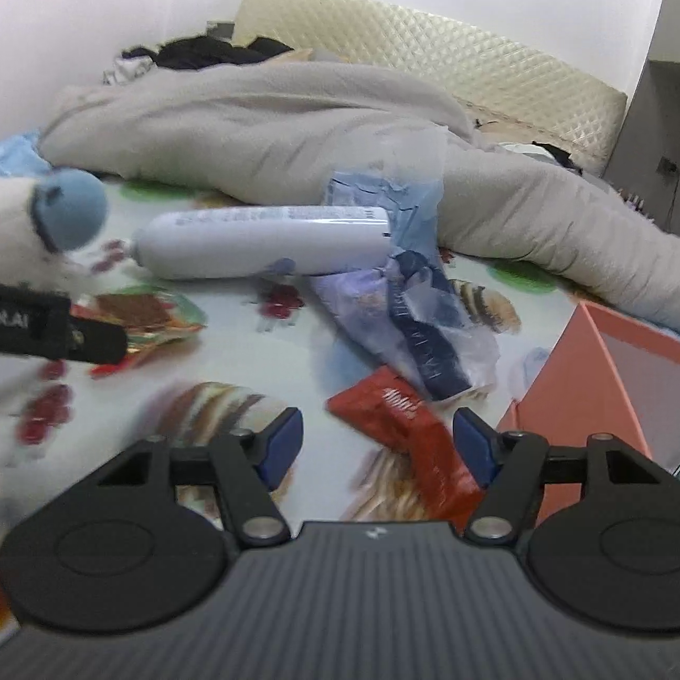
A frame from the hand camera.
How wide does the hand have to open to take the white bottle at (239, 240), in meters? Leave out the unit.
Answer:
0.055
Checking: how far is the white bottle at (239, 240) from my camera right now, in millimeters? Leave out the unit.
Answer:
298
